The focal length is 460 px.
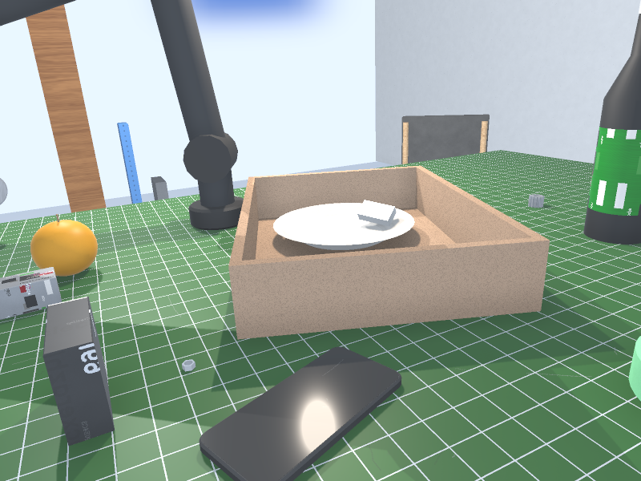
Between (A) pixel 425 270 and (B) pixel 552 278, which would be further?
(B) pixel 552 278

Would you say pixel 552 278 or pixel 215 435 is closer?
pixel 215 435

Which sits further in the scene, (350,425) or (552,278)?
(552,278)

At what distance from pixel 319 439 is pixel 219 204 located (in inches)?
20.85

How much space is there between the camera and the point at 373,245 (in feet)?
2.133

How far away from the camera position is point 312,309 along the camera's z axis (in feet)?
1.426

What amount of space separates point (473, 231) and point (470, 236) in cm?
1.0

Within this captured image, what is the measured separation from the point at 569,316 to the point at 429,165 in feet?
2.620

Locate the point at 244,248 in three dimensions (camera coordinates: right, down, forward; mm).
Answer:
(-76, 8, 466)

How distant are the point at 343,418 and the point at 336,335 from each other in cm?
12.2

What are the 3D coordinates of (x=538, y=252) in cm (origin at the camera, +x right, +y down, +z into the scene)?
(20.7, 1.2, 43.9)

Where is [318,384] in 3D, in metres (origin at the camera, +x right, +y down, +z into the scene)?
(-0.002, 0.110, 0.354)

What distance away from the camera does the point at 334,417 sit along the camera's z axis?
0.319 metres

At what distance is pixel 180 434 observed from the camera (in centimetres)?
32.2

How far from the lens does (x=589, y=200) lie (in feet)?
2.123

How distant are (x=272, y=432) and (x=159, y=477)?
2.92 inches

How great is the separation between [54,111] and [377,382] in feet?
4.813

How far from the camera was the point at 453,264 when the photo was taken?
43.4cm

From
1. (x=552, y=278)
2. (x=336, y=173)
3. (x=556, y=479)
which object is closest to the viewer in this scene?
(x=556, y=479)

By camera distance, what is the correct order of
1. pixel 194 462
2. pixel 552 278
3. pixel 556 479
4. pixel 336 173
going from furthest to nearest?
1. pixel 336 173
2. pixel 552 278
3. pixel 194 462
4. pixel 556 479

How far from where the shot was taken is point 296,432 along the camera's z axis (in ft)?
1.008

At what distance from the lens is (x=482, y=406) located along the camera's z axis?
0.334m

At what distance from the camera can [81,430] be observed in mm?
317
